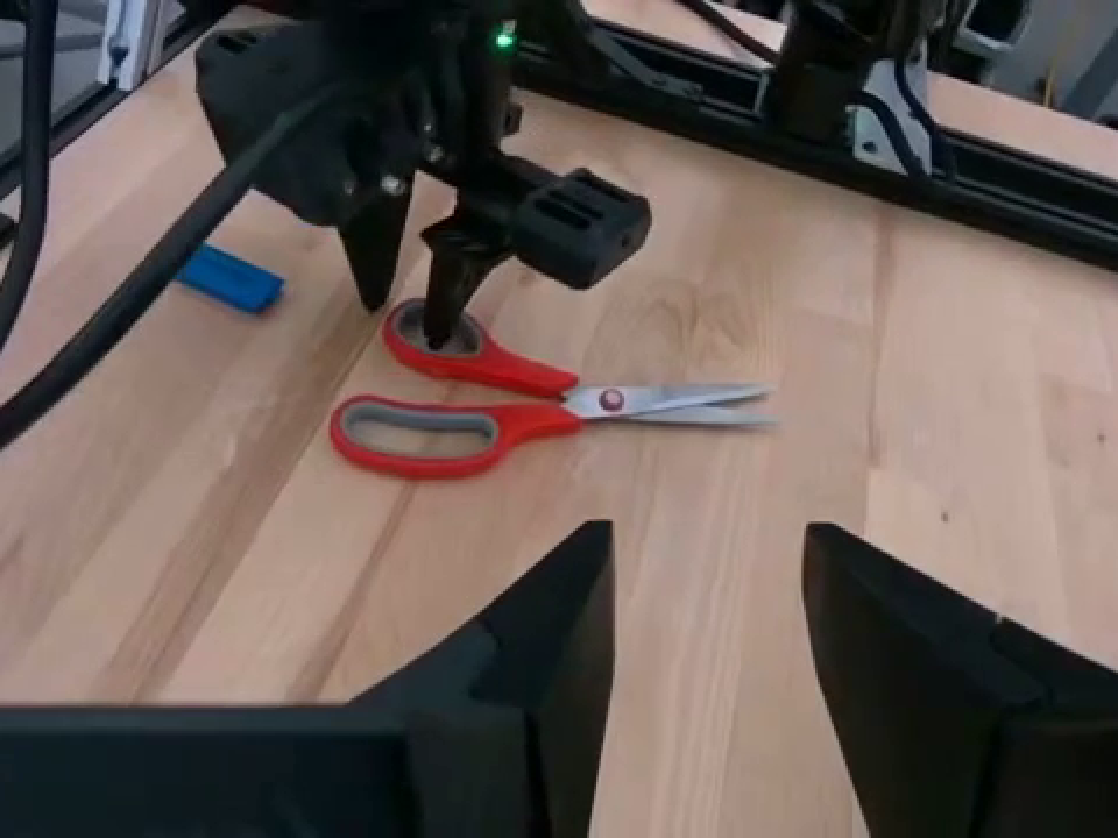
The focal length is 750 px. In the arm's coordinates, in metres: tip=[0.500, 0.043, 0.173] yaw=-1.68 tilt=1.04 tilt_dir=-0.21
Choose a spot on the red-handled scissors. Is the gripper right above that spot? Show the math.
Red-handled scissors: at (520, 415)
Where the gripper would land: (570, 806)
Offset right in the picture ~ -0.031 m
Offset up in the picture ~ 0.146 m
Picture right, in the arm's axes = (cos(yaw), sin(yaw)) = (cos(-1.68), sin(-1.68)) = (-0.109, -0.994)
Picture up, in the arm's axes = (-sin(yaw), cos(yaw)) = (0.994, -0.109)
Move = offset right * picture right + offset up * picture up = -0.031 * (-0.109, -0.994) + 0.146 * (0.994, -0.109) = (0.149, 0.015) m
Goal = tip + move = (0.500, 0.043) + (0.149, 0.015) = (0.649, 0.058) m
Length of the move = sqrt(0.149**2 + 0.015**2) = 0.150 m
Lined up (within 0.02 m)? 0.150 >= 0.02, so no
